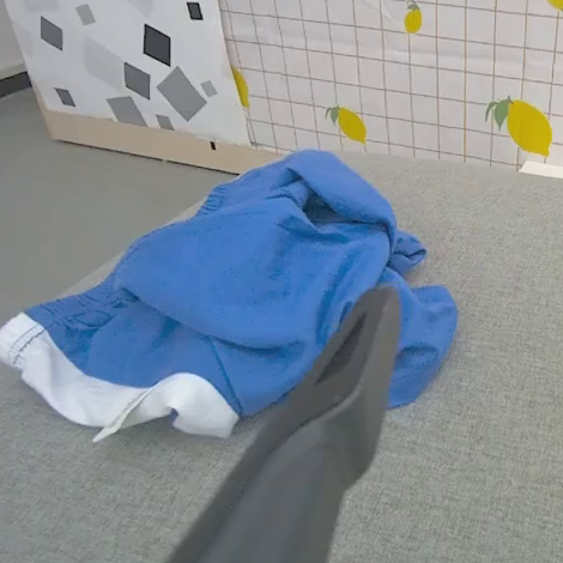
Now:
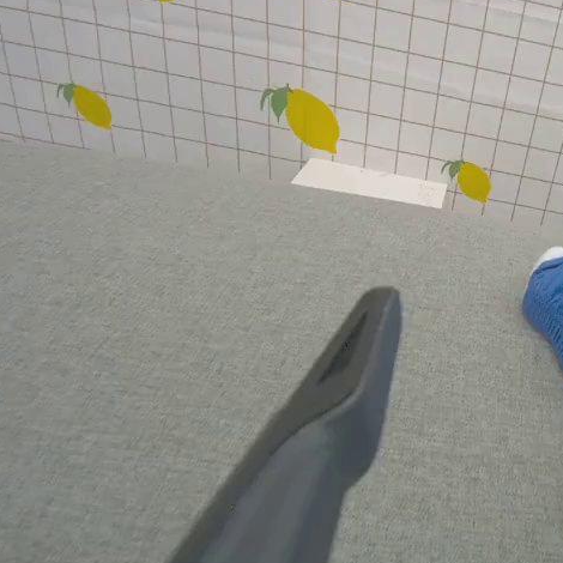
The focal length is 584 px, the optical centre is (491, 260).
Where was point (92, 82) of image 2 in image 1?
[353, 104]
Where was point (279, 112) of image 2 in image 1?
[501, 121]
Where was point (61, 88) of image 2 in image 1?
[329, 110]
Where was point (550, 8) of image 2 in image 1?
out of view
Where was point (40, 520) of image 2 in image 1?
[456, 382]
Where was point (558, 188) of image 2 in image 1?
out of view
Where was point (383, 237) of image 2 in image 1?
out of view
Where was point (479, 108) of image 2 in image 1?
out of view
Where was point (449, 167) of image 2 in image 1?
out of view
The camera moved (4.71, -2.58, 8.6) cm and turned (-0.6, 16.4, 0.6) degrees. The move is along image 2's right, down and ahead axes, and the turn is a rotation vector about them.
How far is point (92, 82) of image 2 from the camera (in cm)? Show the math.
Same point in image 1: (353, 104)
Lens distortion: too large to triangulate
Depth ≈ 85.0 cm
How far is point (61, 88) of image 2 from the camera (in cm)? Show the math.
Same point in image 1: (329, 110)
Lens distortion: too large to triangulate
Depth ≈ 85.6 cm
